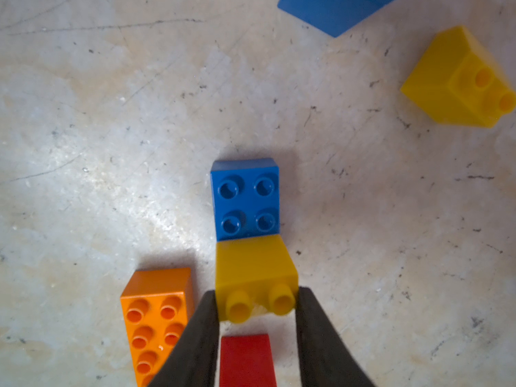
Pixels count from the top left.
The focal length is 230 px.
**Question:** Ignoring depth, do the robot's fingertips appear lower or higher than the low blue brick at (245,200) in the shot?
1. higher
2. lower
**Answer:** 2

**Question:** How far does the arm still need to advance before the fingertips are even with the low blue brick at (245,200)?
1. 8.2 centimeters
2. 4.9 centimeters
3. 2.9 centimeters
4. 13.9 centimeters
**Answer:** 3

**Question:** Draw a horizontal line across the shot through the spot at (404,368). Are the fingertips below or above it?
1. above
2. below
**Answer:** 1

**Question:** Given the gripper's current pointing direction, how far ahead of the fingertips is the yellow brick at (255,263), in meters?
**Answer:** 0.007 meters

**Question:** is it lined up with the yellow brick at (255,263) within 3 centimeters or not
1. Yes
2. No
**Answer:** 1

